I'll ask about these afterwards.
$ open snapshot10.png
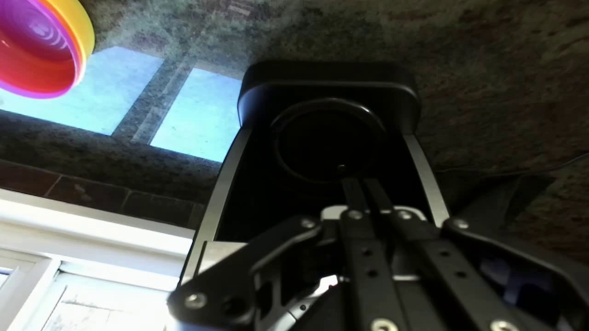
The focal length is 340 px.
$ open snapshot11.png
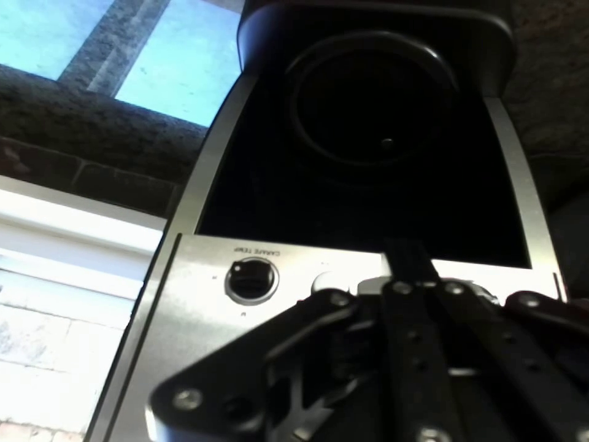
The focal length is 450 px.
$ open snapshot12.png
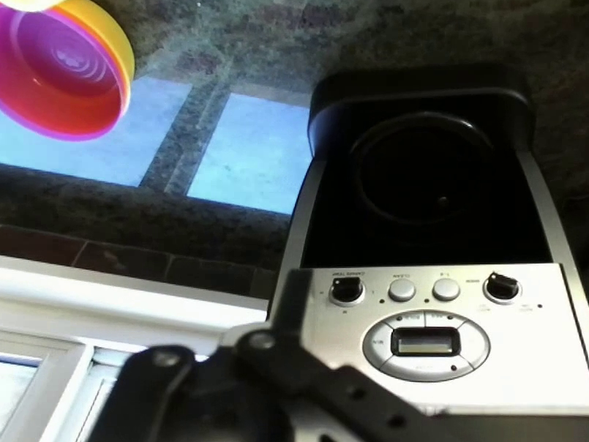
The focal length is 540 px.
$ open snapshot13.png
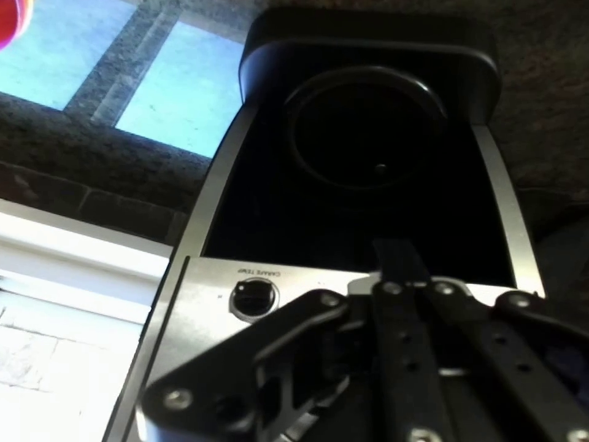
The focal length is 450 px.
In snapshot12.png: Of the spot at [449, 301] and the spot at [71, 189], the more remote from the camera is the spot at [71, 189].
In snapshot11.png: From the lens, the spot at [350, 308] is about 116 millimetres away.
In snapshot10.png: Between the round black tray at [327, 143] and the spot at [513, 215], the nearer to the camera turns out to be the round black tray at [327, 143].
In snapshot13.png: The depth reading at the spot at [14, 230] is 482 millimetres.
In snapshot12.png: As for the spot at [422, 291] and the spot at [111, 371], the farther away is the spot at [111, 371].
